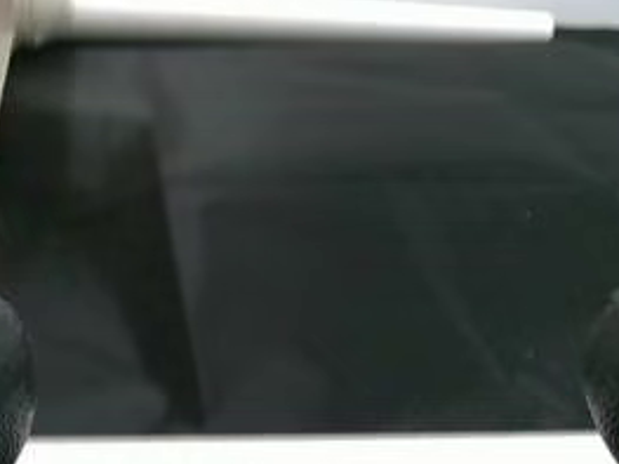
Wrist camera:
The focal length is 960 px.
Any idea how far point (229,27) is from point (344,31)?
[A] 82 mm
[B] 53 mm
[A] 82 mm
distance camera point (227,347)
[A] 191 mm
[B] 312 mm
[B] 312 mm
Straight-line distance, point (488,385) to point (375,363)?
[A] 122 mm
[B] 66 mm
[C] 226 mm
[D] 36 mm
[D] 36 mm
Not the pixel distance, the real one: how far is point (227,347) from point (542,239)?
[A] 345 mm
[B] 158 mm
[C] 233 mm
[B] 158 mm
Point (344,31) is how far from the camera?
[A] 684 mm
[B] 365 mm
[A] 684 mm
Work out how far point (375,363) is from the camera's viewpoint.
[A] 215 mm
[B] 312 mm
[B] 312 mm
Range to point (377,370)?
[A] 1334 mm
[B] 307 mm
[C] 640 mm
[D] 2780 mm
[B] 307 mm
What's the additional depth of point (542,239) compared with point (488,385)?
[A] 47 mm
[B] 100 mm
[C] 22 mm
[B] 100 mm
